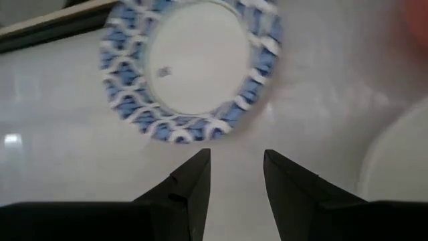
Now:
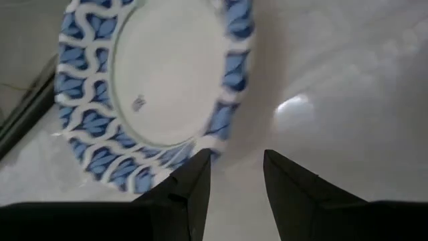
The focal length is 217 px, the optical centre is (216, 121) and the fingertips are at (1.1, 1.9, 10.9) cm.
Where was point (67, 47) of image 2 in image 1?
[129, 8]
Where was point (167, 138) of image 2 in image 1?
[180, 107]
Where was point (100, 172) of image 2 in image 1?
[126, 114]
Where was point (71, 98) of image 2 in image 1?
[115, 47]
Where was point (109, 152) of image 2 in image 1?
[134, 101]
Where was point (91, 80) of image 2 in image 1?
[135, 39]
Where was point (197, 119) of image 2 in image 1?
[209, 104]
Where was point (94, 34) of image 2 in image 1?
[152, 6]
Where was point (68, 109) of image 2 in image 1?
[110, 55]
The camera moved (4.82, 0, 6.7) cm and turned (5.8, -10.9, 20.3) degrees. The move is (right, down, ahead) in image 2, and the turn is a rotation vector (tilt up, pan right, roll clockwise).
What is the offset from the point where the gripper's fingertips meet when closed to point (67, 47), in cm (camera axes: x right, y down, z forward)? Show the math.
Match in image 1: (129, 8)
Lens distortion: small
With the camera's turn undone = (129, 8) rotated by (-5.8, 10.9, -20.3) degrees = (150, 67)
Shift in x = 150 - 67 = 83 px
Pixels from centre = 150 - 216 = -66 px
Depth = (focal length * move right - pixels from centre * move ahead) / shift = (217 * 4.82 - (-66) * 6.7) / 83 = (1045.94 - (-442.2)) / 83 = 1488.14 / 83 = 17.9 cm
Right of the camera: about -12.4 cm
Down from the camera: about -6.2 cm
Offset = (right, down, depth) - fingertips = (-12.4, -6.2, 17.9) - (1.1, 1.9, 10.9) = (-13.5, -8.1, 7.0) cm
Between the fingers? no
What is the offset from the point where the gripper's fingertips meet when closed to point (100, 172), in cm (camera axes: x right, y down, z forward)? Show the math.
Match in image 1: (126, 114)
Lens distortion: small
With the camera's turn undone = (126, 114) rotated by (-5.8, 10.9, -20.3) degrees = (177, 159)
Shift in x = 177 - 100 = 77 px
Pixels from centre = 177 - 216 = -39 px
Depth = (focal length * move right - pixels from centre * move ahead) / shift = (217 * 4.82 - (-39) * 6.7) / 77 = (1045.94 - (-261.3)) / 77 = 1307.24 / 77 = 17.0 cm
Right of the camera = (x - centre x) * depth / focal length = (100 - 216) * 17.0 / 217 = -9.1 cm
Down from the camera = (y - centre y) * depth / focal length = (172 - 121) * 17.0 / 217 = 4.0 cm
Offset = (right, down, depth) - fingertips = (-9.1, 4.0, 17.0) - (1.1, 1.9, 10.9) = (-10.2, 2.1, 6.1) cm
Between the fingers? no
